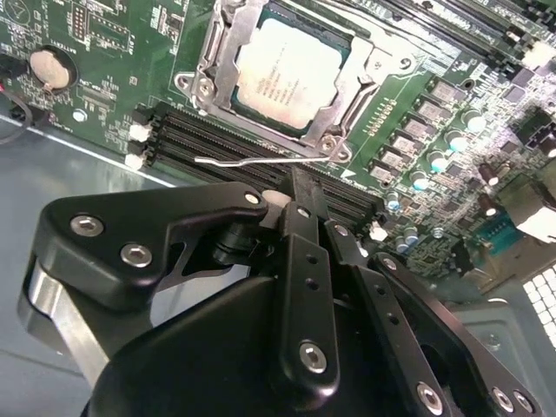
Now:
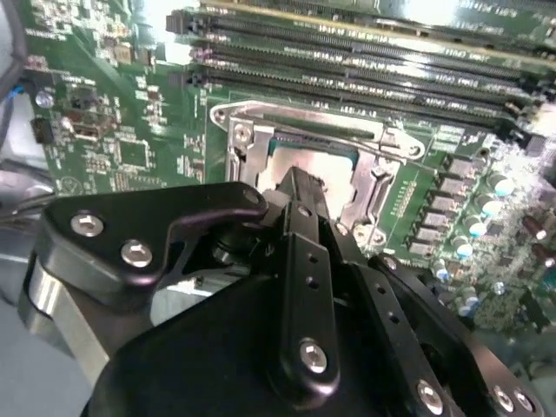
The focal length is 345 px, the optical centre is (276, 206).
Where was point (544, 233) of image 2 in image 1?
[496, 180]
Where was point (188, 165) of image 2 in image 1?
[164, 20]
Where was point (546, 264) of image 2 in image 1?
[487, 214]
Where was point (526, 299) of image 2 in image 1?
[458, 248]
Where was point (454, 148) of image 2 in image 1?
[443, 72]
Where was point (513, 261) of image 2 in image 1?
[459, 209]
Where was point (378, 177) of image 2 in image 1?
[362, 85]
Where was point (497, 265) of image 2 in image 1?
[443, 209]
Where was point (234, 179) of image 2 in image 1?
[213, 47]
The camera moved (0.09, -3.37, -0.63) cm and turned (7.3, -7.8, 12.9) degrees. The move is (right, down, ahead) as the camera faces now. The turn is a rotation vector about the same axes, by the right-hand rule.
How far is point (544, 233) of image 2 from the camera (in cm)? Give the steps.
Match in image 1: (496, 180)
Lens distortion: small
Without the rotation = (496, 180) rotated by (-7.3, 7.8, -12.9) degrees = (558, 165)
Parallax in y = 165 - 233 = -68 px
Pixels from centre = 165 - 206 = -41 px
Depth = (focal length × move down - pixels from centre × move ahead) / parallax = (345 × (-3.37) - (-41) × (-0.63)) / (-68) = (-1162.65 - 25.83) / (-68) = -1188.48 / (-68) = 17.5 cm
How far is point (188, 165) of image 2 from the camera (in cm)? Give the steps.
Match in image 1: (164, 20)
Lens distortion: small
Without the rotation = (164, 20) rotated by (-7.3, 7.8, -12.9) degrees = (188, 100)
Parallax in y = 100 - 165 = -65 px
Pixels from centre = 100 - 206 = -106 px
Depth = (focal length × move down - pixels from centre × move ahead) / parallax = (345 × (-3.37) - (-106) × (-0.63)) / (-65) = (-1162.65 - 66.78) / (-65) = -1229.43 / (-65) = 18.9 cm
